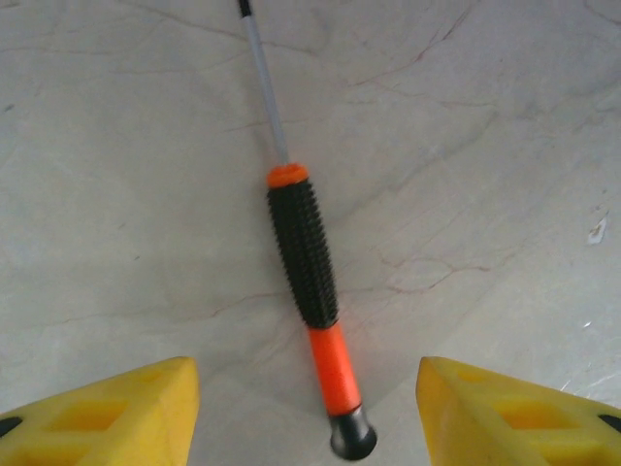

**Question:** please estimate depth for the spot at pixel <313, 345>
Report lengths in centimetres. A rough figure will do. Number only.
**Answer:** 11

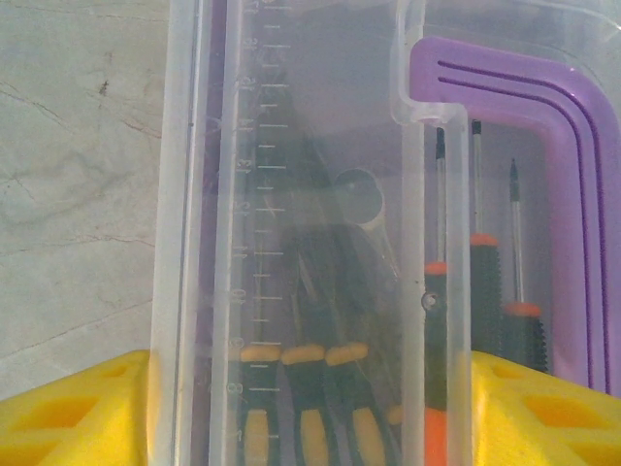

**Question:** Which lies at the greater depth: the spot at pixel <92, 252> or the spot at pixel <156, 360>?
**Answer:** spot at pixel <92, 252>

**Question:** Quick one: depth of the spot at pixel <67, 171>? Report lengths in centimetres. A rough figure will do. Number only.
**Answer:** 19

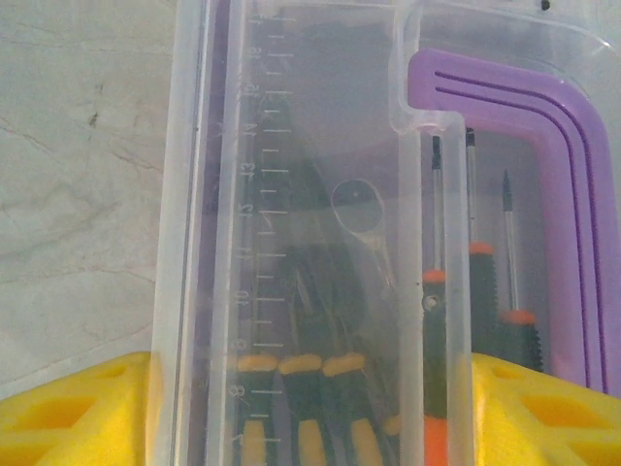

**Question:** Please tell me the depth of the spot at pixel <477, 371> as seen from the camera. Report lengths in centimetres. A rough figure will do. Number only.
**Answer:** 8

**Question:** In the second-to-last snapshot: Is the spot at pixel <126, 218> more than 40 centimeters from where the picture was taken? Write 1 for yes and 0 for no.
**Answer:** 0

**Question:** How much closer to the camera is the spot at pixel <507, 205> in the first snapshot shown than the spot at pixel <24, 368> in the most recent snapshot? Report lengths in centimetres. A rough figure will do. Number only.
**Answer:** 7

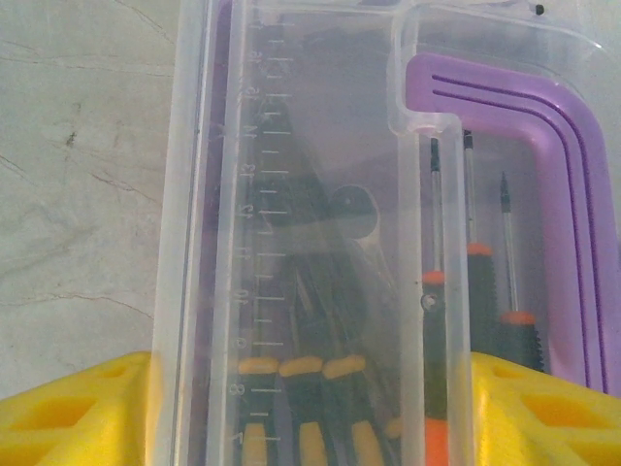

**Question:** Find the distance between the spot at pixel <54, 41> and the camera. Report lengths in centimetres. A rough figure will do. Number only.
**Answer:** 19

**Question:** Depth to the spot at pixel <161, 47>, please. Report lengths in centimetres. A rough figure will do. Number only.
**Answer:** 20

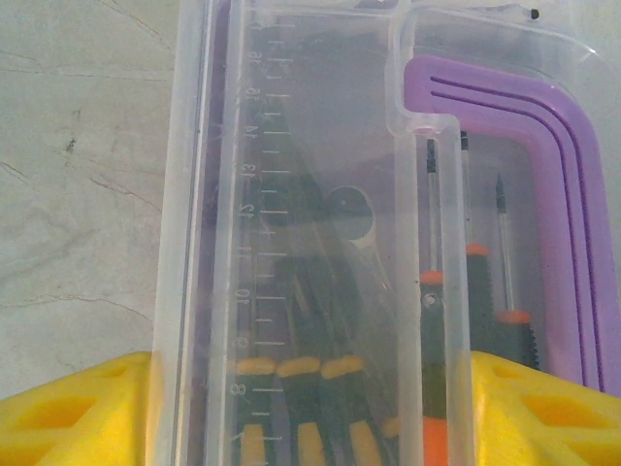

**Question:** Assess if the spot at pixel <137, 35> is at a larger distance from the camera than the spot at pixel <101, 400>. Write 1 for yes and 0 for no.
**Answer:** 1

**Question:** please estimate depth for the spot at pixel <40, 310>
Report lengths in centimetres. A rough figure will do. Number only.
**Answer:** 18

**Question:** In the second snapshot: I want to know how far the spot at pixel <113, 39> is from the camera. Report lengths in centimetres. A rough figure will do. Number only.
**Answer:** 20

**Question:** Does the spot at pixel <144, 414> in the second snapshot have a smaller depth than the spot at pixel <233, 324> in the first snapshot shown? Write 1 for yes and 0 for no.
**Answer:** 1

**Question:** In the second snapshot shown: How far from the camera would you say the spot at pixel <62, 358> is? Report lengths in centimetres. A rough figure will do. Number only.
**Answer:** 18

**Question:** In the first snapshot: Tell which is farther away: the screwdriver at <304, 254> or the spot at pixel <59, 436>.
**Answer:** screwdriver at <304, 254>

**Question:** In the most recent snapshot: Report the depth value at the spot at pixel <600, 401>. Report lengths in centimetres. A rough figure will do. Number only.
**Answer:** 7

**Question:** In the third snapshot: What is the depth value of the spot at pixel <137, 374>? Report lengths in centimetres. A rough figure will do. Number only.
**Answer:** 8

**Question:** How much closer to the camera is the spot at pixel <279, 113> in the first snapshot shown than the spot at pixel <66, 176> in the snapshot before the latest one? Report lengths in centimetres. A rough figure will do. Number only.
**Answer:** 8

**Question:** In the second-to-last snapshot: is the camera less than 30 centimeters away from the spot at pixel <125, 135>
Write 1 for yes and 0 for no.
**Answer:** 1

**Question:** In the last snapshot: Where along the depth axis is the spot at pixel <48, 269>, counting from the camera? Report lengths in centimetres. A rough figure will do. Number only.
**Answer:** 18

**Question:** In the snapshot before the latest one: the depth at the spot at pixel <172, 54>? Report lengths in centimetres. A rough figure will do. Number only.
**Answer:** 20

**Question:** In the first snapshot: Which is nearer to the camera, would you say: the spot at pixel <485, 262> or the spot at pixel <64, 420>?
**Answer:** spot at pixel <64, 420>

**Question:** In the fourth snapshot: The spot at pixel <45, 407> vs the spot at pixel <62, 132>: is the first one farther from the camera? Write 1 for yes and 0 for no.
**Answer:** 0

